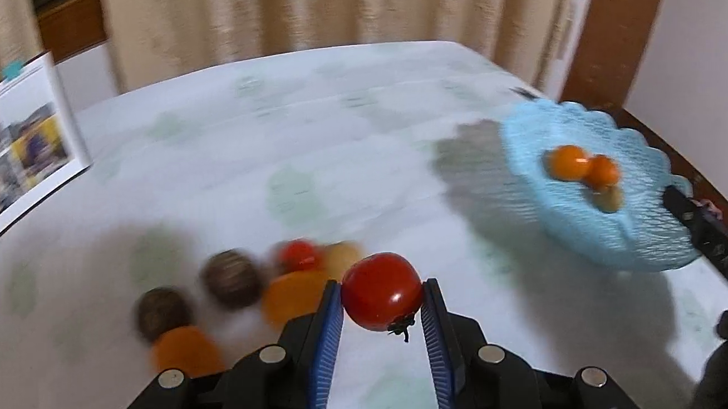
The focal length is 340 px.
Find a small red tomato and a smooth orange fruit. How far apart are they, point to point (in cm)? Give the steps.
Small red tomato: at (383, 287), depth ≈ 11.2 cm
Smooth orange fruit: at (569, 162), depth ≈ 28.2 cm
Offset in the image plane ≈ 18.5 cm
Depth offset = 28.2 - 11.2 = 17.0 cm
Total distance = √(offset in the image plane² + depth offset²) = √(18.5² + 17.0²) = 25.1 cm
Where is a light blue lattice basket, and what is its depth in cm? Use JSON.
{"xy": [643, 237], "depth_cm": 24.8}
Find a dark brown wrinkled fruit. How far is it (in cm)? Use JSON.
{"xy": [161, 310], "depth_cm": 15.8}
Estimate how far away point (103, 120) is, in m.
0.306
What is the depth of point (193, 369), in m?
0.134
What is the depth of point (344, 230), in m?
0.243
